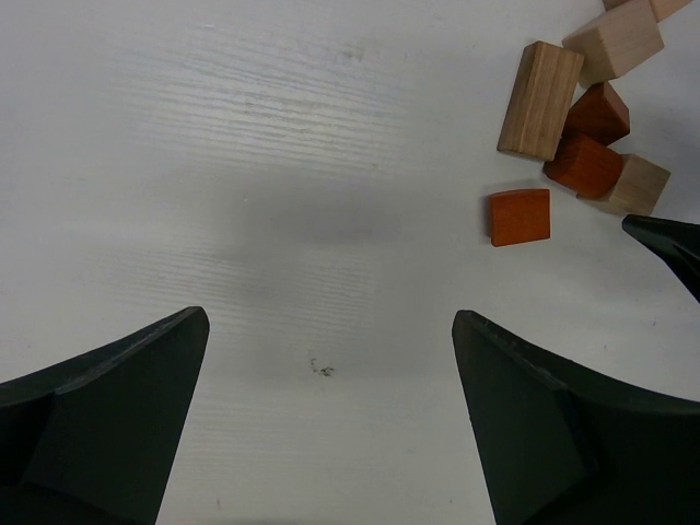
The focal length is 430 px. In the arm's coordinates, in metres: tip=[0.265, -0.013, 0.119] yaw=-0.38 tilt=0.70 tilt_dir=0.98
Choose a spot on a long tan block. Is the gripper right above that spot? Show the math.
Long tan block: at (550, 68)
Where the gripper would land: (305, 262)
Error right in the image: about 0.135 m
Error up in the image: about 0.109 m
Image right, in the arm's axes = (cos(yaw), sin(yaw)) = (cos(-0.38), sin(-0.38)) = (0.929, -0.371)
Image up, in the arm's axes = (-sin(yaw), cos(yaw)) = (0.371, 0.929)
Move = error right * image right + error up * image up = 0.135 * (0.929, -0.371) + 0.109 * (0.371, 0.929) = (0.166, 0.051) m
New position = tip + move = (0.265, -0.013) + (0.166, 0.051) = (0.431, 0.038) m
Length of the move = sqrt(0.166^2 + 0.051^2) = 0.174 m
Lined up (within 0.02 m)? 0.174 >= 0.02, so no
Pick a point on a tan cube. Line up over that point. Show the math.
Tan cube: at (623, 37)
Where the gripper would land: (305, 262)
Error right in the image: about 0.164 m
Error up in the image: about 0.120 m
Image right, in the arm's axes = (cos(yaw), sin(yaw)) = (cos(-0.38), sin(-0.38)) = (0.929, -0.371)
Image up, in the arm's axes = (-sin(yaw), cos(yaw)) = (0.371, 0.929)
Move = error right * image right + error up * image up = 0.164 * (0.929, -0.371) + 0.120 * (0.371, 0.929) = (0.197, 0.051) m
New position = tip + move = (0.265, -0.013) + (0.197, 0.051) = (0.462, 0.038) m
Length of the move = sqrt(0.197^2 + 0.051^2) = 0.203 m
Lined up before moving (within 0.02 m)? 0.203 >= 0.02, so no
